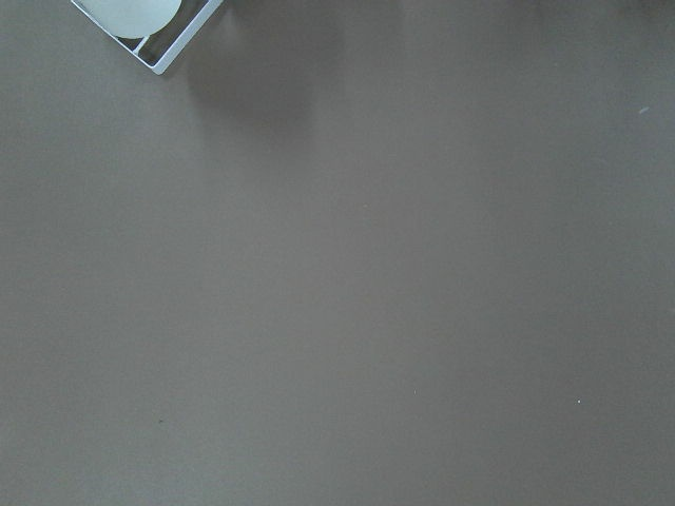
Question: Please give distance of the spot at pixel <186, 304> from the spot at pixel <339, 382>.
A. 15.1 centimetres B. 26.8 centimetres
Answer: A

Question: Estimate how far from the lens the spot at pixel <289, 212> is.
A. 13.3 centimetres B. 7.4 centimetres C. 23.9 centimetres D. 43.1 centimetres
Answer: D

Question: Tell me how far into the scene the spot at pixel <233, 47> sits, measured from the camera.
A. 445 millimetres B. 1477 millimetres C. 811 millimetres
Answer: A

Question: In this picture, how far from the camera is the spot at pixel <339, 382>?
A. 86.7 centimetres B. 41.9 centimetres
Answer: B

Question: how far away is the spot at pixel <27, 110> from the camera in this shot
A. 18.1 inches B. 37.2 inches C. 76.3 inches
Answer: A

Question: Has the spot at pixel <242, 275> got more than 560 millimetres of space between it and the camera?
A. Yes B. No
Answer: B

